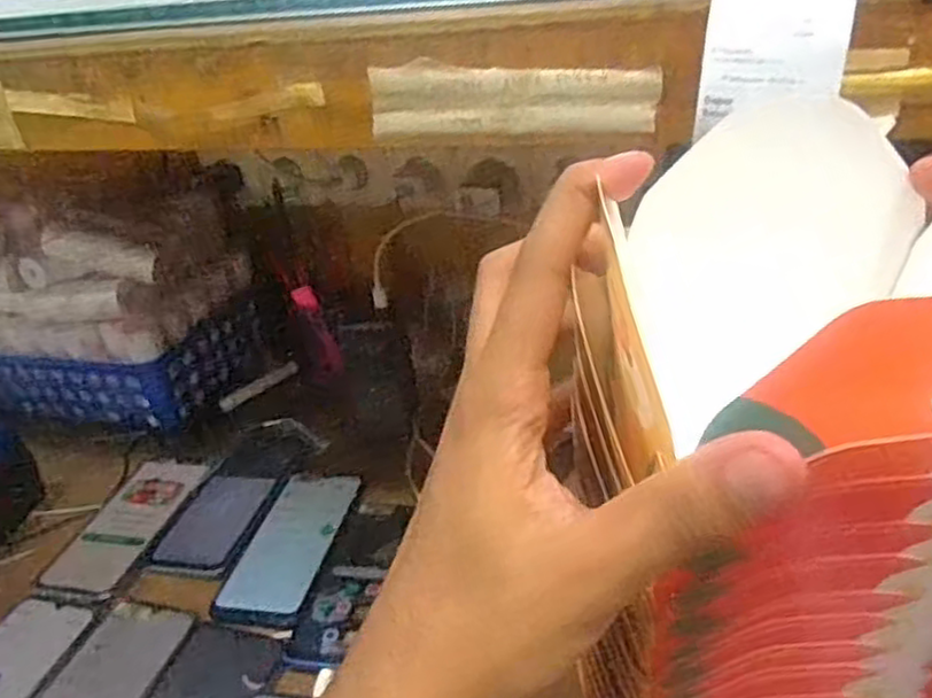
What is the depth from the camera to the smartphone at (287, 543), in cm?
65.3
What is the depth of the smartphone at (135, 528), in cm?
70.7
